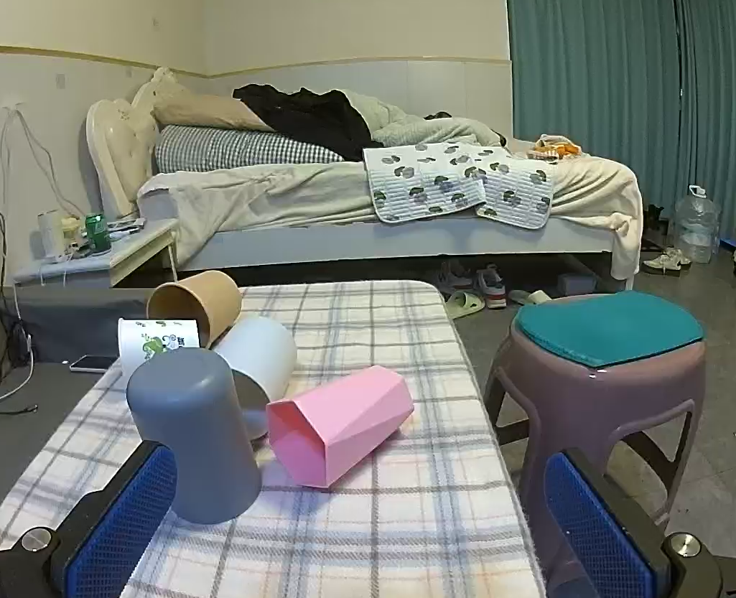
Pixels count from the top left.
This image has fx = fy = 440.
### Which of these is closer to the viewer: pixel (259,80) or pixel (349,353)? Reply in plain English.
Pixel (349,353), I think.

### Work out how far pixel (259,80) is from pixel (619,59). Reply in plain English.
~268 cm

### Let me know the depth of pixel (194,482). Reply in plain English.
Estimated at 24 cm.

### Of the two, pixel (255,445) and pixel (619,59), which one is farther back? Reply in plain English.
Looks like pixel (619,59).

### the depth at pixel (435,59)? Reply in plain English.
Around 269 cm.

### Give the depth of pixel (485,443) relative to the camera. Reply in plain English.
Somewhere near 32 cm.

